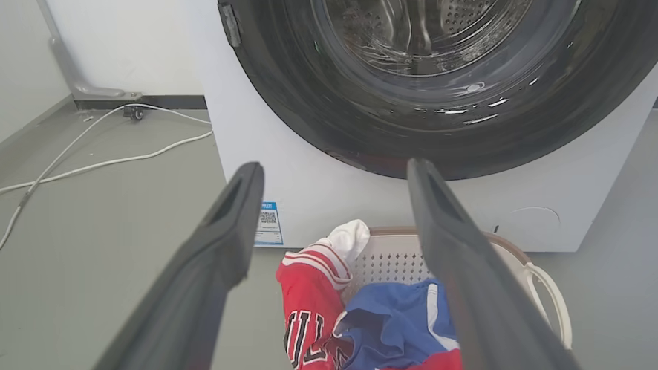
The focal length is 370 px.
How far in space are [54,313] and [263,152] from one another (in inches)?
18.56

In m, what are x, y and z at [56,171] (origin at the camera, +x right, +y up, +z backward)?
(-0.716, 0.037, -0.976)

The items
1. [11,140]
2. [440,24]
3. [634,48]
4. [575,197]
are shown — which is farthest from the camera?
[11,140]

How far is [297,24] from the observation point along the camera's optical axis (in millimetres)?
407

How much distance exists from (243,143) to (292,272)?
0.658 feet

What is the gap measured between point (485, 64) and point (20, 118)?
1164mm

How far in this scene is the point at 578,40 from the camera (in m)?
0.373

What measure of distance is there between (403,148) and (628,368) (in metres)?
0.470

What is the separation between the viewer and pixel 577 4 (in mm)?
361

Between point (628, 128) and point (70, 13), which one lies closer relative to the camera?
point (628, 128)

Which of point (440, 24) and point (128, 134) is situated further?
point (128, 134)

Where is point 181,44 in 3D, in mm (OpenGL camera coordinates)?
(-435, 414, -1049)

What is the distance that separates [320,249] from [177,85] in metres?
0.884

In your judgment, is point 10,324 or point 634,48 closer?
point 634,48

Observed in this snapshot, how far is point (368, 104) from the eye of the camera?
46.1 cm

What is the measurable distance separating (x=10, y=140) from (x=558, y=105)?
1.244m

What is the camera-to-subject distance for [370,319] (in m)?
0.465

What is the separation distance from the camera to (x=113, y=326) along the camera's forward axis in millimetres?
617

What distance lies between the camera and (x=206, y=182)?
35.78 inches

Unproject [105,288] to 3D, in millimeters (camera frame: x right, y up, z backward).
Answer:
(-404, -186, -691)

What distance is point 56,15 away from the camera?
1.028 meters

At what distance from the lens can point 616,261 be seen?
650 mm

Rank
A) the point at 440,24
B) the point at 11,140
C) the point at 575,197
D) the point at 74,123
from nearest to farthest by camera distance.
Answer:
1. the point at 440,24
2. the point at 575,197
3. the point at 11,140
4. the point at 74,123
